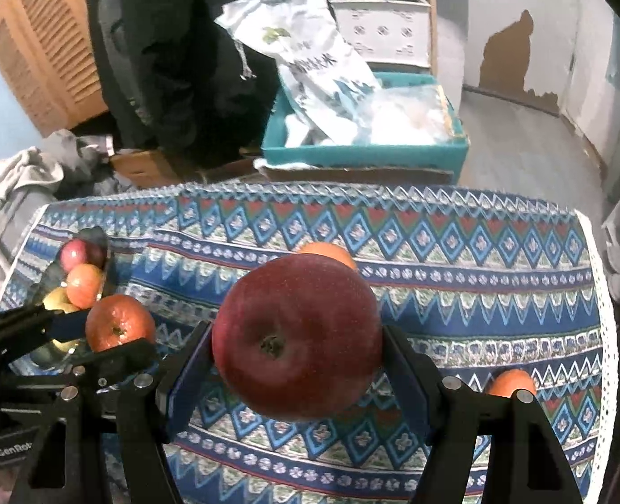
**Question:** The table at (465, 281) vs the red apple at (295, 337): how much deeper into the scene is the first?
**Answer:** 17.3 centimeters more distance.

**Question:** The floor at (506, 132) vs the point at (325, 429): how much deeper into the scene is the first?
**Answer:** 70.7 centimeters more distance.

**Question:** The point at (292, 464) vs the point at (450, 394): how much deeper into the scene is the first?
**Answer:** 12.0 centimeters more distance.

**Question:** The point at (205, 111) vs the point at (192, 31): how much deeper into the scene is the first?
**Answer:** 19.0 centimeters more distance.

